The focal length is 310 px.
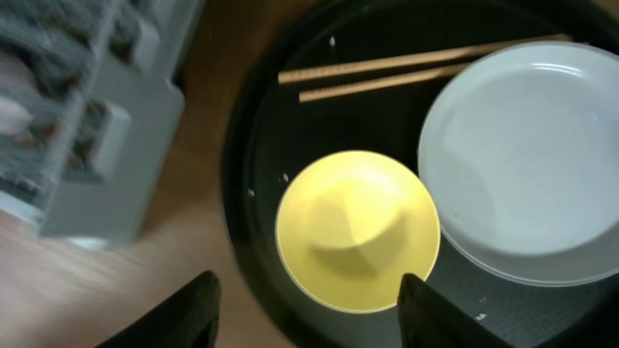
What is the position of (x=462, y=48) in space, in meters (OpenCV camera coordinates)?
(0.138, -0.110, 0.275)

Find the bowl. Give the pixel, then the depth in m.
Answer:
[358,230], 0.277 m

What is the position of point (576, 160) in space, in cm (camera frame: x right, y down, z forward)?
(22.0, -1.0, 25.3)

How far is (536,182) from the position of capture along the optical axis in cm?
25.8

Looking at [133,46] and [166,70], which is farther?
[166,70]

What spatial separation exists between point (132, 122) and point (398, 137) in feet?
0.751

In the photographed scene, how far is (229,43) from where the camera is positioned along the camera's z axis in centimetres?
31.3

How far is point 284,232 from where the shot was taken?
252 millimetres

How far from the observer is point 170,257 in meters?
0.309

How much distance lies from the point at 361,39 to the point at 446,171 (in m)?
0.143

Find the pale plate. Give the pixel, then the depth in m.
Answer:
(528, 159), 0.260 m

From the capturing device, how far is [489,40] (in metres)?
0.272

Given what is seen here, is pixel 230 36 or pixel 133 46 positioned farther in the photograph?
pixel 230 36

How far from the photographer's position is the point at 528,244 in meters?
0.256

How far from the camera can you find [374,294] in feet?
0.847

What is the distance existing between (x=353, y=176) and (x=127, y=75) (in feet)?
0.651

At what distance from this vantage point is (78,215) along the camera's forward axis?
0.243 meters

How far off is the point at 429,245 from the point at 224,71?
24.7 cm
